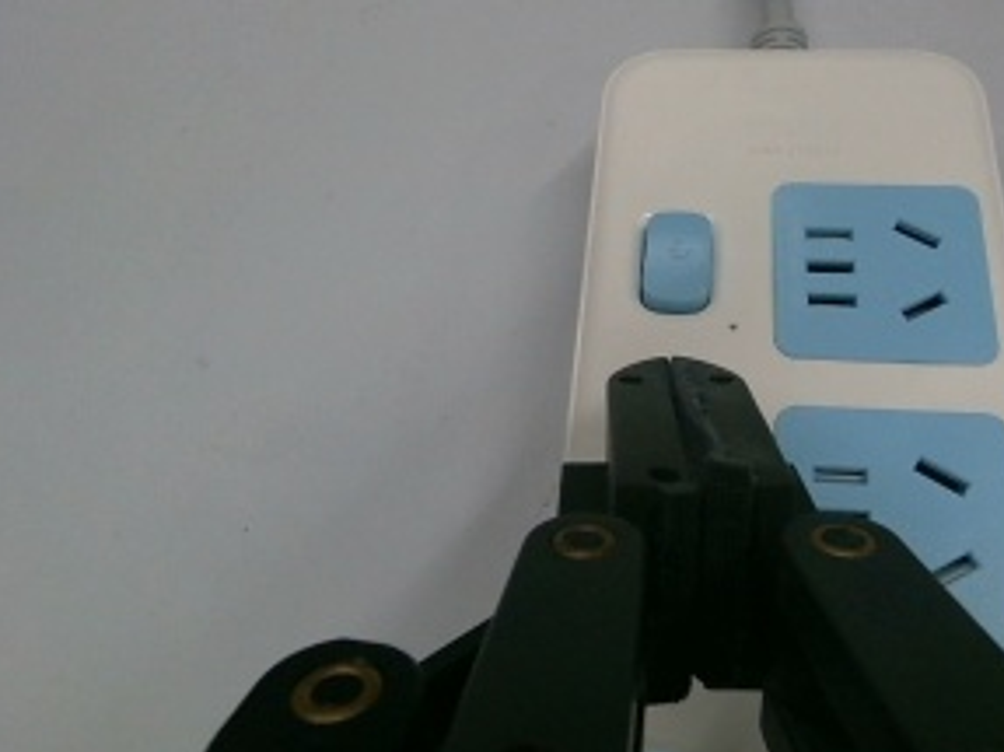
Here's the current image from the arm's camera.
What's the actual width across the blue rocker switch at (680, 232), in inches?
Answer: 0.5 in.
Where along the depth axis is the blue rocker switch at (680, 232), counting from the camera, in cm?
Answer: 12.7 cm.
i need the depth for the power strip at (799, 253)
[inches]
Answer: 4.9 in.
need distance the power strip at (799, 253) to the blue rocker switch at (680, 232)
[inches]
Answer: 0.8 in.
